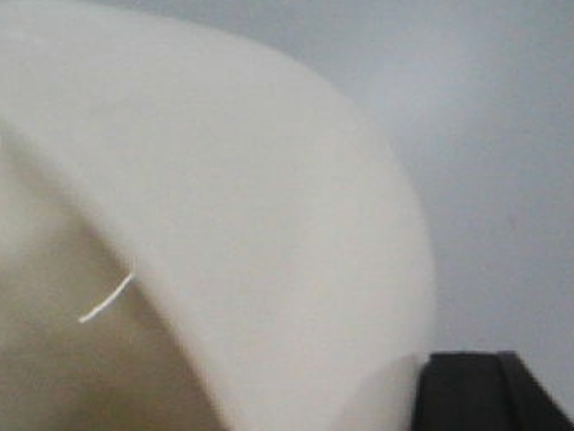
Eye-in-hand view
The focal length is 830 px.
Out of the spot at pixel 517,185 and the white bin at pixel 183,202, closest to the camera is the white bin at pixel 183,202.
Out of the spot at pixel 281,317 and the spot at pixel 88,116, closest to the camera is the spot at pixel 281,317.
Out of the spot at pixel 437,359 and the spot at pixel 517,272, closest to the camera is the spot at pixel 437,359.
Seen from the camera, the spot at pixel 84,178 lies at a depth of 18.8 cm.
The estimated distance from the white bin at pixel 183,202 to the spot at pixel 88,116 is 4.2 cm.
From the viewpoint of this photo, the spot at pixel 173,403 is 17.5 cm away.
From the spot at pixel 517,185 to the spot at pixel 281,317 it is 87.9 cm.
